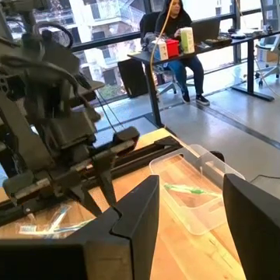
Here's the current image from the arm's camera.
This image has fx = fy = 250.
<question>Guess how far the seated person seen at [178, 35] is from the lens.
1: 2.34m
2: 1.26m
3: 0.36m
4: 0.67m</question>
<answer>1</answer>
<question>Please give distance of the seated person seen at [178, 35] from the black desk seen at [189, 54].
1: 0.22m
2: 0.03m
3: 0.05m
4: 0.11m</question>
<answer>1</answer>
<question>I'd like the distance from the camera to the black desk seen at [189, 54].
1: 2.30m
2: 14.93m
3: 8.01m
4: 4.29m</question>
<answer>1</answer>
